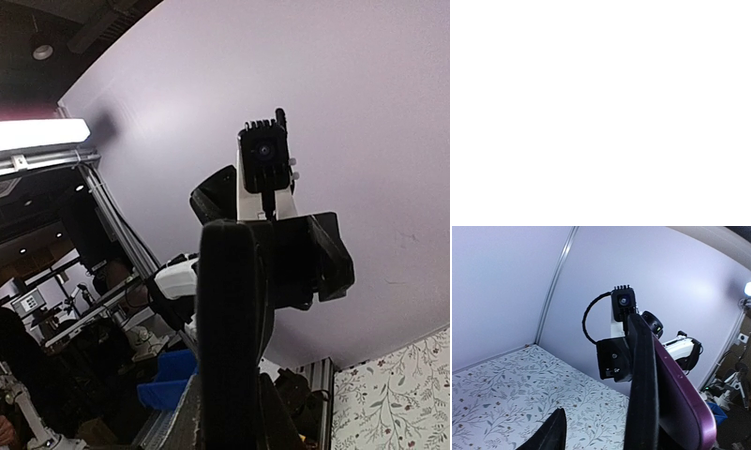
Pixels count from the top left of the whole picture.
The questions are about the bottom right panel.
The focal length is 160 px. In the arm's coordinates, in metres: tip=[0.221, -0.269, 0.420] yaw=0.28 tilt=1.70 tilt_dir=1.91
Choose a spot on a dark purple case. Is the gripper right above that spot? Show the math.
Dark purple case: at (681, 399)
Going straight down, the gripper lands at: (600, 416)
Error right in the picture ≈ 0.025 m
Error up in the picture ≈ -0.022 m, after correcting for the viewing angle (in raw pixels, the point is above the landing spot)
Picture right, in the arm's axes = (cos(yaw), sin(yaw)) = (cos(0.28), sin(0.28)) = (0.961, 0.276)
Picture up, in the arm's axes = (-sin(yaw), cos(yaw)) = (-0.276, 0.961)
Move = error right × picture right + error up × picture up = 0.025 × (0.961, 0.276) + (-0.022) × (-0.276, 0.961) = (0.030, -0.014) m
Goal = tip + move = (0.221, -0.269) + (0.030, -0.014) = (0.251, -0.283) m
Distance to move = √(0.030² + (-0.014)²) = 0.033 m
Lined up (within 0.02 m)? 0.033 ≥ 0.02, so no
